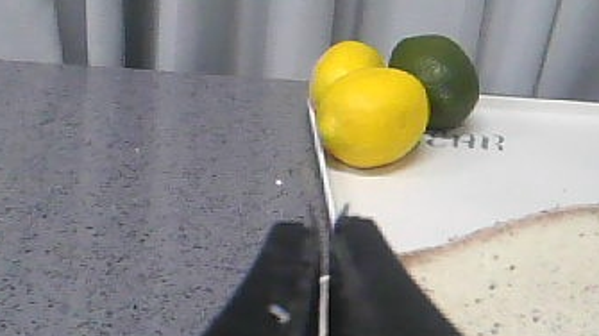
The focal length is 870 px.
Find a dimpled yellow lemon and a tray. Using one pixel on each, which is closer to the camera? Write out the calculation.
Dimpled yellow lemon: at (374, 113), depth ≈ 54.4 cm
Tray: at (528, 156), depth ≈ 61.6 cm
Depths: 54.4 < 61.6
Answer: dimpled yellow lemon
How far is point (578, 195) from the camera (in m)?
0.564
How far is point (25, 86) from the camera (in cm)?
66.4
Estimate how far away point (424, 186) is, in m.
0.551
